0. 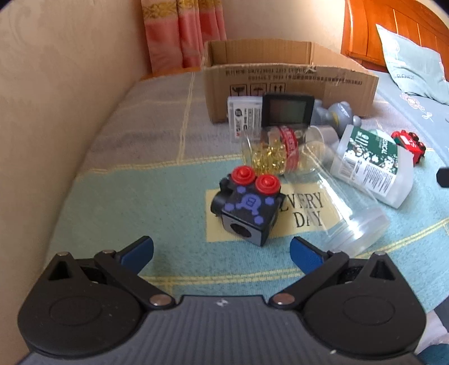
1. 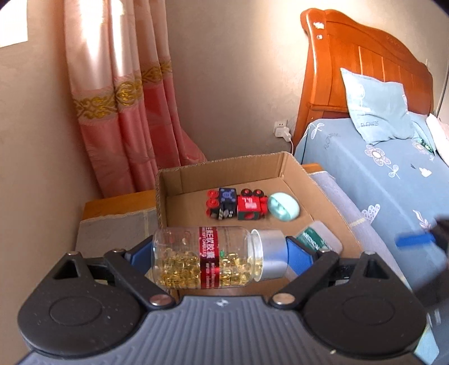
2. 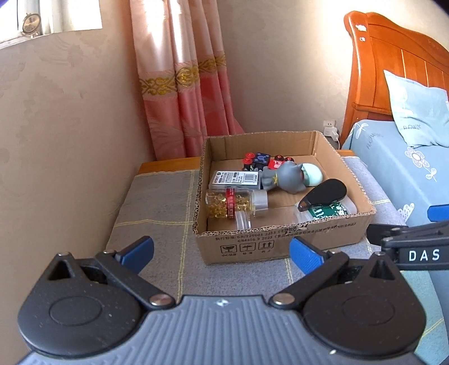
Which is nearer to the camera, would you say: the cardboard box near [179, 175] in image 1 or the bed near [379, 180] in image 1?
The cardboard box.

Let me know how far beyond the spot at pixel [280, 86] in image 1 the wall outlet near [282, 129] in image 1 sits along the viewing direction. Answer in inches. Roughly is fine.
6 in.

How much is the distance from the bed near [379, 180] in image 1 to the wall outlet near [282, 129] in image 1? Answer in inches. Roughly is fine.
27 in.

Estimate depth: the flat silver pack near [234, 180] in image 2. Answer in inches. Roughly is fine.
14 in.

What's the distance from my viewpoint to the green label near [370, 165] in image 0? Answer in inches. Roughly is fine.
6 in.

